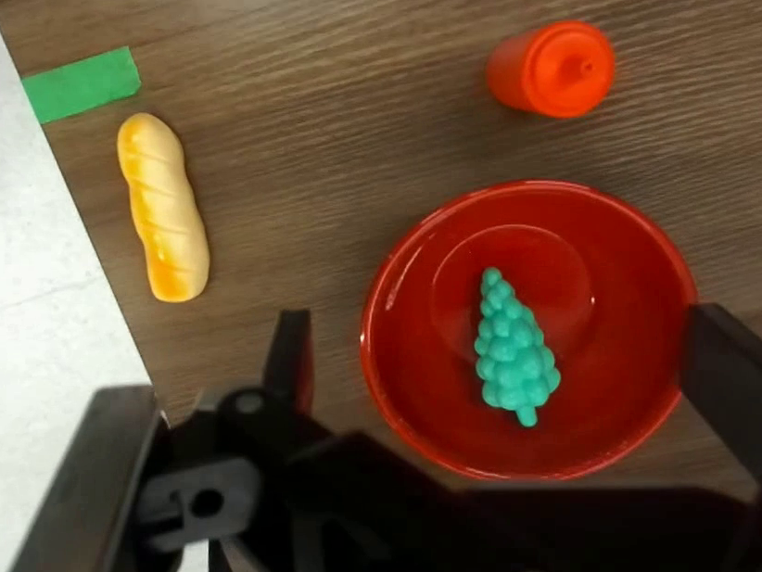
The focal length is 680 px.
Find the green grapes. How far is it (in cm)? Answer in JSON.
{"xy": [515, 351], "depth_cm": 36.2}
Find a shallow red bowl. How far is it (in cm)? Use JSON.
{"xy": [622, 296], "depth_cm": 36.5}
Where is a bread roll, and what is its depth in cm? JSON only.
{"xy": [164, 207], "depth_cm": 34.9}
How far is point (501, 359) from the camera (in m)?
0.363
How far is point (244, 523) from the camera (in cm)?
11.5
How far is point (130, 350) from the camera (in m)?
1.229
